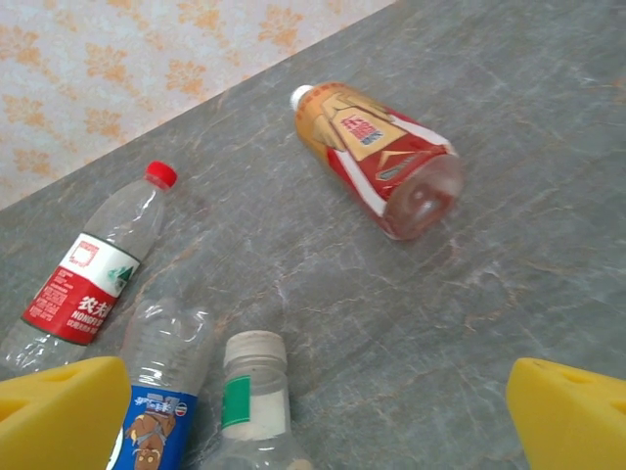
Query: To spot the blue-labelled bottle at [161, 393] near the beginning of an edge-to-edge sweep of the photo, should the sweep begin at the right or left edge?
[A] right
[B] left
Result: B
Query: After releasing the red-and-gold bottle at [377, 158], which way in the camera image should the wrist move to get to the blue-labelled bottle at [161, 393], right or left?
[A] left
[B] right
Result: A
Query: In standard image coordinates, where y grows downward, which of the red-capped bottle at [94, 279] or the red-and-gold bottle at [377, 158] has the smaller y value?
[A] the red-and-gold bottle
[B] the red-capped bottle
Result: A
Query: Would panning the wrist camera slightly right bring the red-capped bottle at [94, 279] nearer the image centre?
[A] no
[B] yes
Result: A
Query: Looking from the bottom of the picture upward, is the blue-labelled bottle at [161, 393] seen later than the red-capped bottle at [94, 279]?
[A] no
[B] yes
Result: A
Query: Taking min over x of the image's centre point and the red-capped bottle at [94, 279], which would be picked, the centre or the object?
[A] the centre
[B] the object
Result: B
